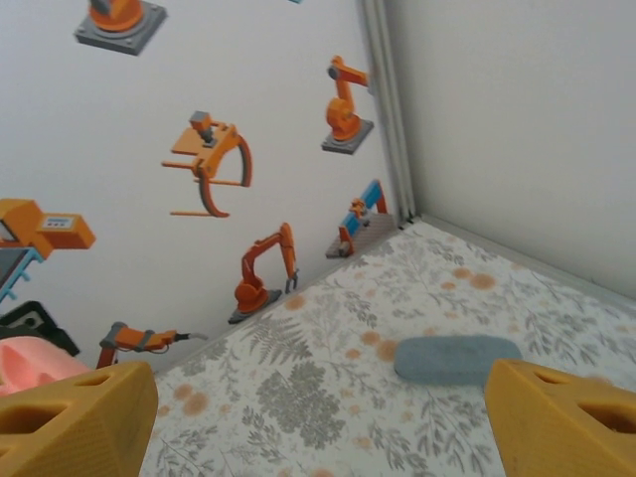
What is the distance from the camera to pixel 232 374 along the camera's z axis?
628 millimetres

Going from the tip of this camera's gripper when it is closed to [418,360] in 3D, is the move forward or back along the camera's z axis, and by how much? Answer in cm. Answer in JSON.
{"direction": "forward", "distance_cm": 42.2}

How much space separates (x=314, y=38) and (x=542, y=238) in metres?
0.528

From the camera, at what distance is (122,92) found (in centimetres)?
56.5

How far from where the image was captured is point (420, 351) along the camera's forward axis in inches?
20.61

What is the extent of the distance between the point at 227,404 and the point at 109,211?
1.147 feet

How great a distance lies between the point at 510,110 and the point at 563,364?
382 millimetres

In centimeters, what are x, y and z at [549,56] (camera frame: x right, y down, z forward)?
(31.2, -24.6, 52.5)

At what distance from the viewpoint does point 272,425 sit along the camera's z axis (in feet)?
1.743

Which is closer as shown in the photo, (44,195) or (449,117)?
(44,195)

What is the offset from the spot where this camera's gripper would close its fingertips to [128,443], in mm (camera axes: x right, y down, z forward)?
(-41, 10, -11)

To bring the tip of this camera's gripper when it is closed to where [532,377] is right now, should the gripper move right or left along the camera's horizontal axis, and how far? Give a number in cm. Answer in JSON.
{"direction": "right", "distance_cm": 4.3}

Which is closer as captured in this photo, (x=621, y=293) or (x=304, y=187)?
(x=621, y=293)

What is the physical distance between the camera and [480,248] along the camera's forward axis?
72.4 cm

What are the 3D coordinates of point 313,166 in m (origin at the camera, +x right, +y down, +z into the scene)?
(-0.011, -0.140, 0.771)

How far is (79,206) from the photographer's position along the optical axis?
0.589 m

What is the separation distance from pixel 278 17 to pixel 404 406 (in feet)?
2.033

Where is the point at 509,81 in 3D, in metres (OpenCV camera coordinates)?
(0.291, -0.238, 0.595)

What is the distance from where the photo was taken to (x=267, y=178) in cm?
73.0

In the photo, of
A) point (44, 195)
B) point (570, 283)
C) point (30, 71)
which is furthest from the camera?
point (570, 283)

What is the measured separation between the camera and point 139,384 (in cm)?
8.7

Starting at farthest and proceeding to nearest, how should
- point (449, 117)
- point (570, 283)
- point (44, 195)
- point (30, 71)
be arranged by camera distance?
point (449, 117) > point (570, 283) > point (44, 195) > point (30, 71)

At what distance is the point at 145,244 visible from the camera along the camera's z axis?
658mm

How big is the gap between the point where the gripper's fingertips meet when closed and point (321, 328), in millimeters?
581

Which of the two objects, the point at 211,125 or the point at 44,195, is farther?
the point at 211,125

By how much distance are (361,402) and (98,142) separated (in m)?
0.528

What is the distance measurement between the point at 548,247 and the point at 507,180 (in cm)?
13.6
